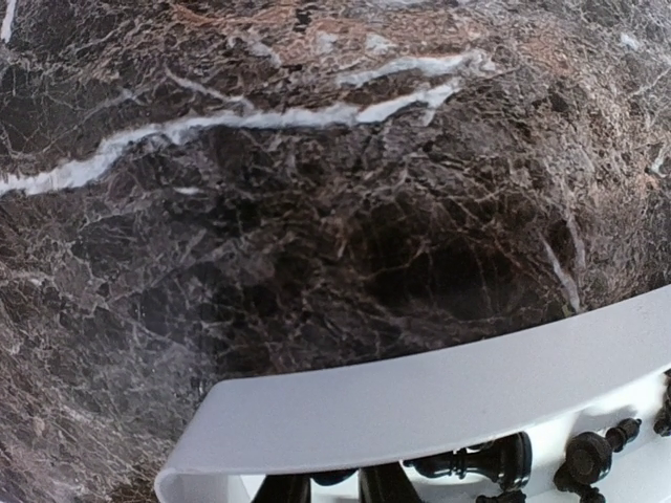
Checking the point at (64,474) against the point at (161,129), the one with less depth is the point at (161,129).
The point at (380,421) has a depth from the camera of 65 mm.
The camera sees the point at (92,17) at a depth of 73 mm.
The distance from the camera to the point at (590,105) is 78 mm.
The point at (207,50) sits 77 mm from the camera.
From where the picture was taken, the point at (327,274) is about 87 mm away.
